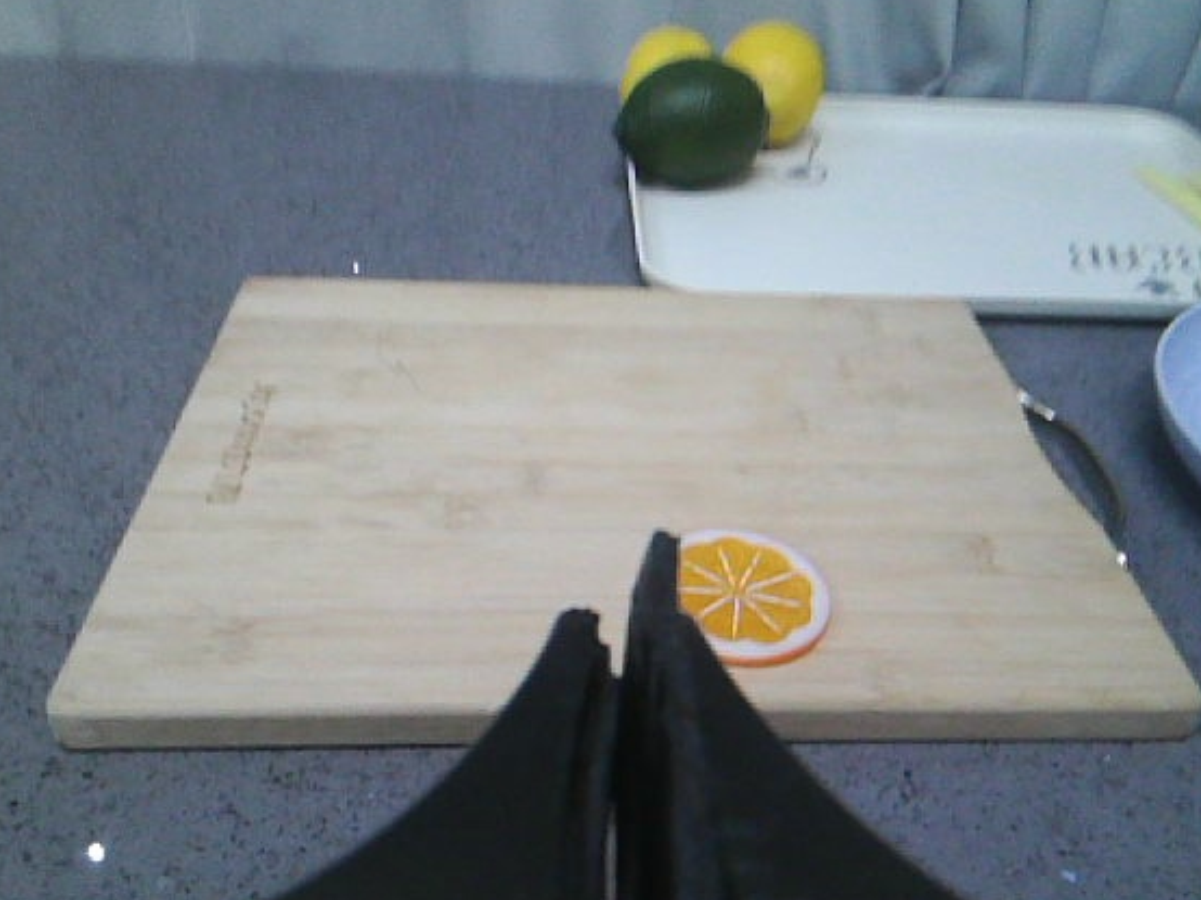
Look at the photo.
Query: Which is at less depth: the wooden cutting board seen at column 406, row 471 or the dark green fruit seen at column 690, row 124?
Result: It looks like the wooden cutting board is nearer.
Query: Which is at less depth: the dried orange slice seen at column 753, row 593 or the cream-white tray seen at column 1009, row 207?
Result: It looks like the dried orange slice is nearer.
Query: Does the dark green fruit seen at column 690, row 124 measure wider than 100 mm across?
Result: No
